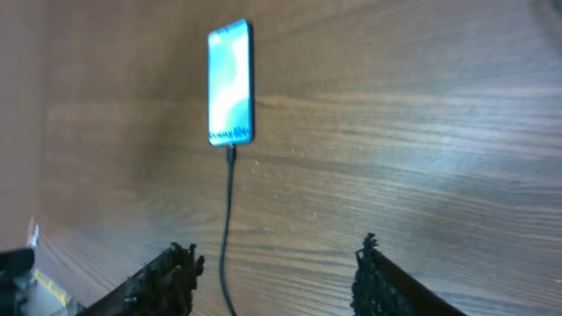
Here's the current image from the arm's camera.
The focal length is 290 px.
**Question:** How far ahead of the fingertips, in the direction they point, is the phone? Answer in cm.
**Answer:** About 30.4 centimeters.

**Question:** What's the left-right separation from the fingertips to the phone? Answer in cm.
**Answer:** Left by 6.5 centimeters.

